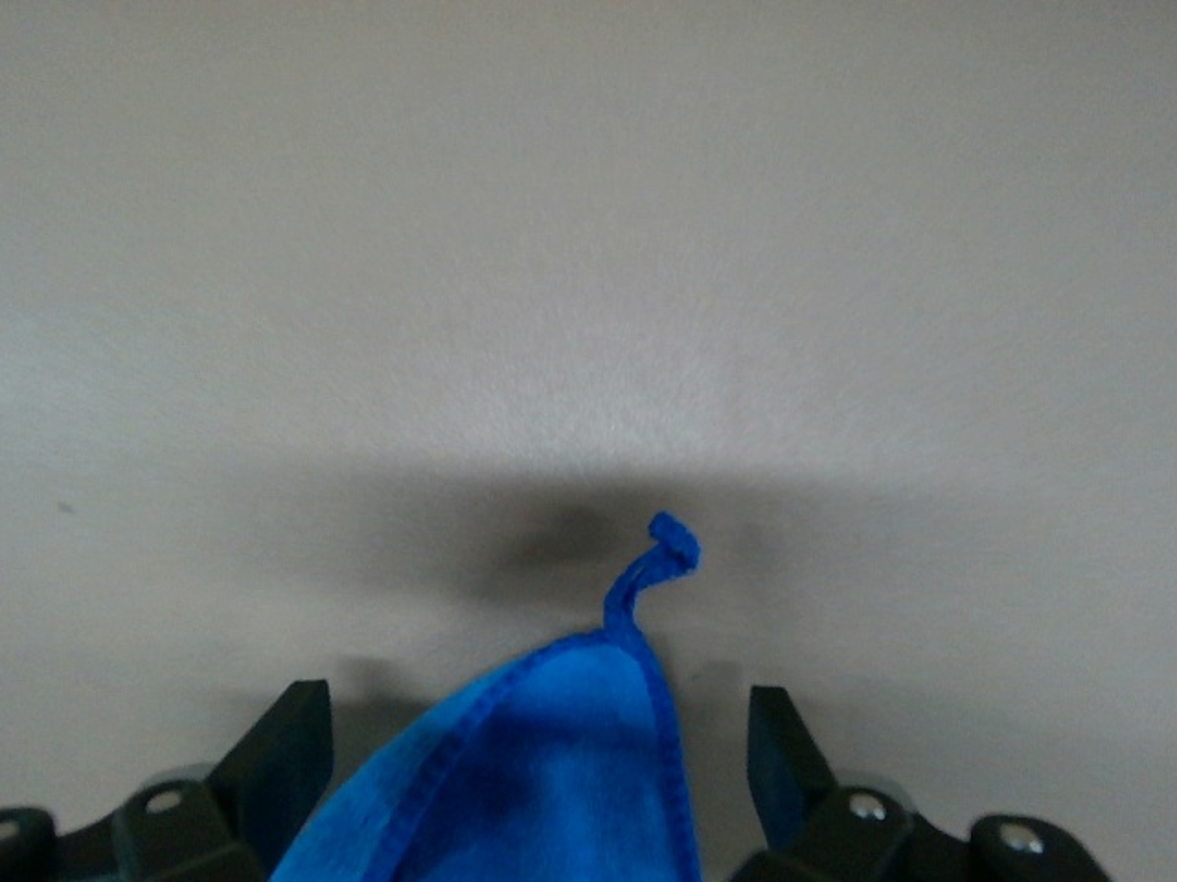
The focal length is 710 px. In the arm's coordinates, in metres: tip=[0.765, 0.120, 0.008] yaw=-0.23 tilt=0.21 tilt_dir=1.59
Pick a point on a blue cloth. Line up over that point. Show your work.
Blue cloth: at (545, 772)
Spot straight below the gripper: (546, 702)
Gap right in the picture ≈ 0.000 m
Gap up in the picture ≈ -0.014 m
Picture right, in the arm's axes = (cos(yaw), sin(yaw)) = (cos(-0.23), sin(-0.23)) = (0.974, -0.228)
Picture up, in the arm's axes = (-sin(yaw), cos(yaw)) = (0.228, 0.974)
Move = gap right · picture right + gap up · picture up = 0.000 · (0.974, -0.228) + (-0.014) · (0.228, 0.974) = (-0.003, -0.014) m
Goal = tip + move = (0.765, 0.120) + (-0.003, -0.014) = (0.762, 0.106) m
Length of the move = √((-0.003)² + (-0.014)²) = 0.014 m
Already lined up (within 0.02 m)? 0.014 < 0.02, so yes
